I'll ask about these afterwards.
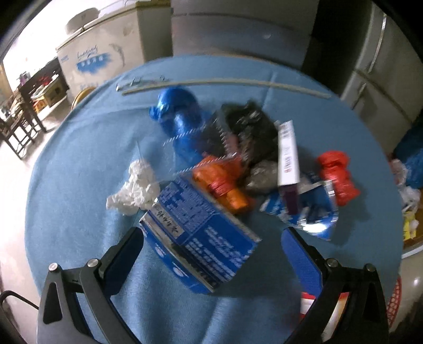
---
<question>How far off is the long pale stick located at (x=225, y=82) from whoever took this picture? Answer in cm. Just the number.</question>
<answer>32.1</answer>
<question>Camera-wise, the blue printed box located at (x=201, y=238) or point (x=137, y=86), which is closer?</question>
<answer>blue printed box located at (x=201, y=238)</answer>
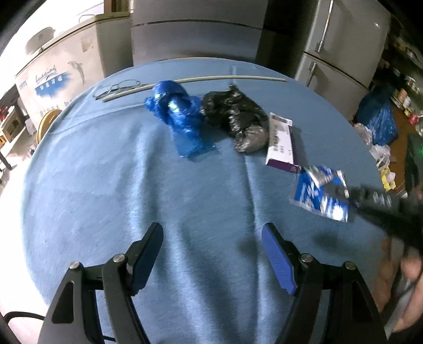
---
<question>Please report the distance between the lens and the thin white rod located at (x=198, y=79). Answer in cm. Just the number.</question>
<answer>38.7</answer>
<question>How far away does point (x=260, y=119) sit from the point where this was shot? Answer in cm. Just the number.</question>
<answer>24.2</answer>
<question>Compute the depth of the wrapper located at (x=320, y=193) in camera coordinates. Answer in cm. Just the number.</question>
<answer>18.3</answer>
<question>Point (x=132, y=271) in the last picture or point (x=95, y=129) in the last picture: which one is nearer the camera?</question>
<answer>point (x=132, y=271) in the last picture</answer>
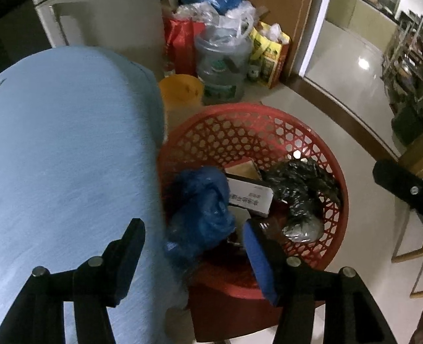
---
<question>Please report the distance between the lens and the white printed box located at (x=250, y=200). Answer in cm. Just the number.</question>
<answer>26.9</answer>
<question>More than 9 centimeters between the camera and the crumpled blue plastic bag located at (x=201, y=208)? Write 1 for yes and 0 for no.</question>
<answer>1</answer>
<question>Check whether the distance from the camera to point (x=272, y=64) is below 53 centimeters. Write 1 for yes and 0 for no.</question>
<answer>0</answer>
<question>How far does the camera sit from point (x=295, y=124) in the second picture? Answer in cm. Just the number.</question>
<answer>30.7</answer>
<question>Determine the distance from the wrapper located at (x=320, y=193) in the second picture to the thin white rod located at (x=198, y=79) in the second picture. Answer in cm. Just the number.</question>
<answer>38.3</answer>
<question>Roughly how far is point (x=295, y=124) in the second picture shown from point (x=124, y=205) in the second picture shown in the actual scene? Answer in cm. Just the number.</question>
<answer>33.9</answer>
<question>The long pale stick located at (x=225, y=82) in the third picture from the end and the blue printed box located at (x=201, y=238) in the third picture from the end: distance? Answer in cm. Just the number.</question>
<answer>33.8</answer>
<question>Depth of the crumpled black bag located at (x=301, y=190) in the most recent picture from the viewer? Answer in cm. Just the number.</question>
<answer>24.5</answer>
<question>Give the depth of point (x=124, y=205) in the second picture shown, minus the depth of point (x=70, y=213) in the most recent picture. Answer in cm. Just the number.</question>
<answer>3.3</answer>
